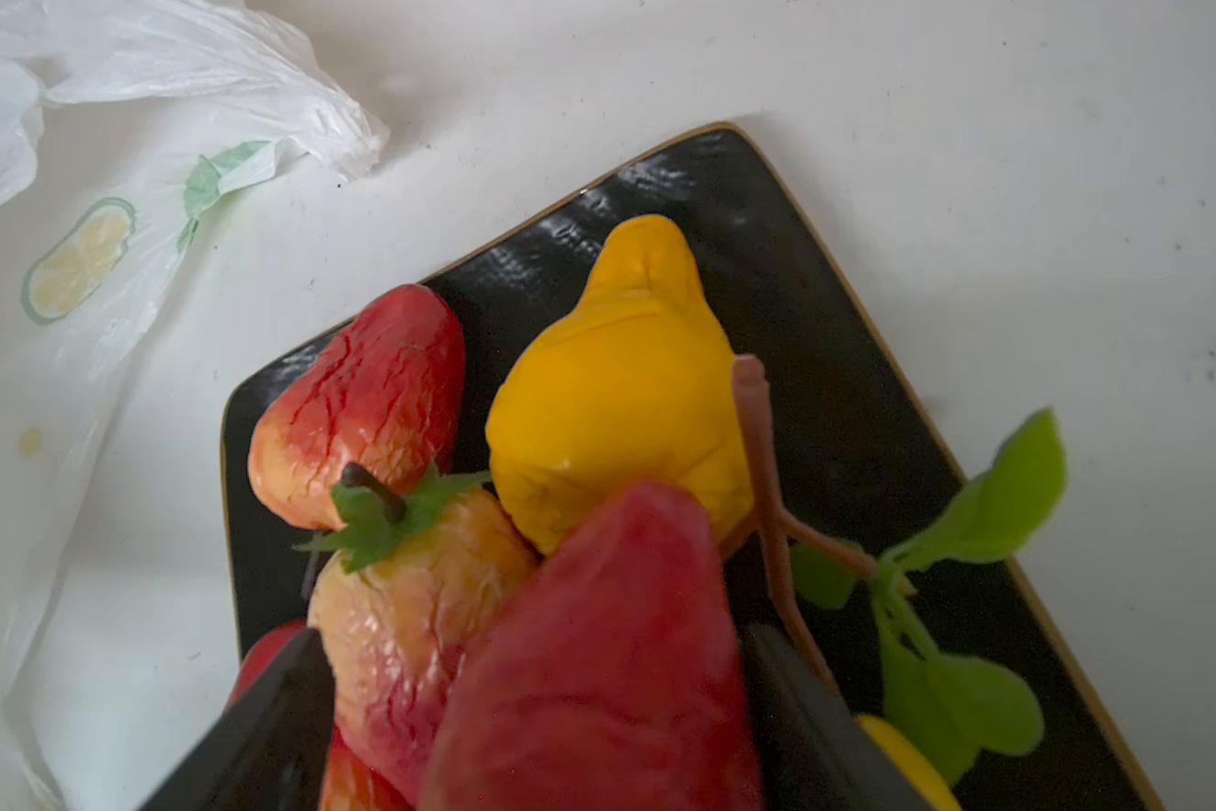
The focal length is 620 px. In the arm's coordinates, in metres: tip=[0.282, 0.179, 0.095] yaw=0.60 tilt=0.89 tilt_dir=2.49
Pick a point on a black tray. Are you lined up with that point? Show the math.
Black tray: pixel (732, 192)
Going straight down, the gripper lands at: (520, 671)
Gap right in the image ≈ 0.040 m
Gap up in the image ≈ 0.111 m
Image right, in the arm's axes = (cos(yaw), sin(yaw)) = (cos(0.60), sin(0.60)) = (0.825, 0.565)
Image up, in the arm's axes = (-sin(yaw), cos(yaw)) = (-0.565, 0.825)
Move = gap right * image right + gap up * image up = 0.040 * (0.825, 0.565) + 0.111 * (-0.565, 0.825) = (-0.030, 0.114) m
Goal = tip + move = (0.282, 0.179) + (-0.030, 0.114) = (0.252, 0.293) m
Distance to move = sqrt((-0.030)^2 + 0.114^2) = 0.118 m
Lined up (within 0.02 m)? 0.118 >= 0.02, so no
